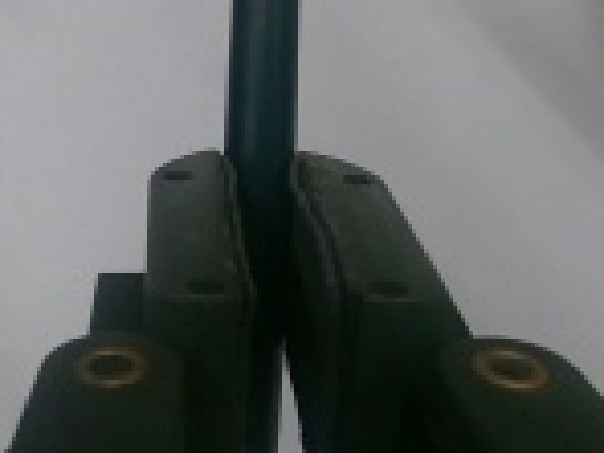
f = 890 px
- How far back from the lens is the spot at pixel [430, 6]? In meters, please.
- about 0.246 meters
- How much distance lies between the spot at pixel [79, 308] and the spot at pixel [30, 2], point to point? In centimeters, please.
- about 9.1 centimeters
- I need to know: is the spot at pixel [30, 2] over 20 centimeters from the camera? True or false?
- true
